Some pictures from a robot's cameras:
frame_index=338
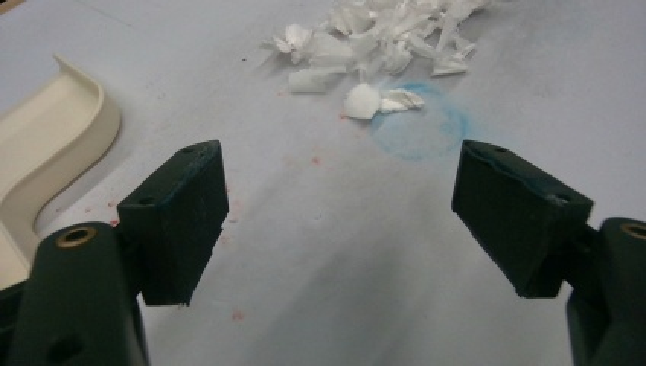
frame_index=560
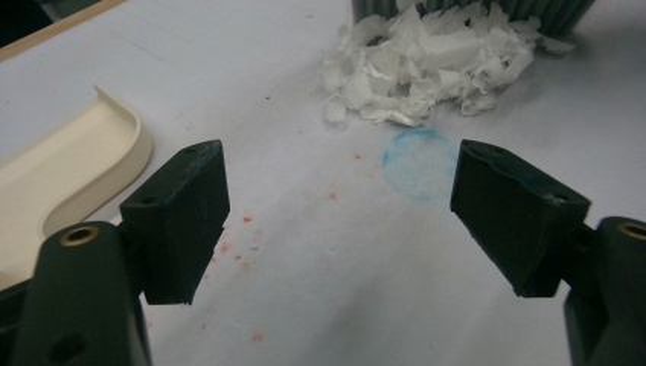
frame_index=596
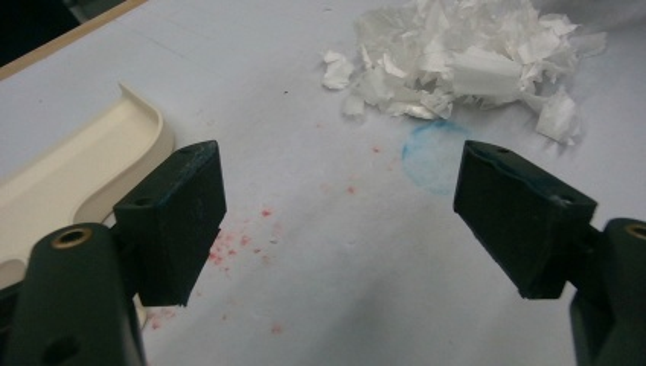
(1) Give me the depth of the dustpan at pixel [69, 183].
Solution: about 0.210 m
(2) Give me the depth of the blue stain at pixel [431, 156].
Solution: about 0.174 m
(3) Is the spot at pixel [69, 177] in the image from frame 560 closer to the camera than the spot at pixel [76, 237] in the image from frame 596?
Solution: no
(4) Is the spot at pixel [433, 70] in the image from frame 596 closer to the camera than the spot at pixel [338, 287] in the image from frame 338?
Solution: no
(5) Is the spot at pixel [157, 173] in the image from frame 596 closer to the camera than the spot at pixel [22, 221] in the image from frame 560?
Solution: yes
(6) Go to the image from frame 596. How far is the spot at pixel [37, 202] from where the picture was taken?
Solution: about 0.205 m
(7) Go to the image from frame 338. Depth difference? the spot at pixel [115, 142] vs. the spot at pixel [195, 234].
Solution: about 0.100 m
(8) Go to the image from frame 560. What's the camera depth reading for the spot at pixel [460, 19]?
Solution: about 0.209 m
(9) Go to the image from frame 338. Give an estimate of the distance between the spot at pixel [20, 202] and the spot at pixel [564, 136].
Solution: about 0.249 m
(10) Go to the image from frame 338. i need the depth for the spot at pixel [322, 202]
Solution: about 0.144 m
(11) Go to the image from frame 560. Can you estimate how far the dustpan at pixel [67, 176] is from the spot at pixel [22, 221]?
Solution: about 0.034 m
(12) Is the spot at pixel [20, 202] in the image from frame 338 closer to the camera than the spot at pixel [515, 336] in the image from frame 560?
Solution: no
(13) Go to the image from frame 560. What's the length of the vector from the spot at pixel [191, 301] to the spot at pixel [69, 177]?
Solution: about 0.178 m
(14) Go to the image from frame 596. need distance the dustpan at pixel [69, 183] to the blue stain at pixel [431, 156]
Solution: about 0.224 m
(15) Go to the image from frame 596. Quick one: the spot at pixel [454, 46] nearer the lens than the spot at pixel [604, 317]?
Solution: no
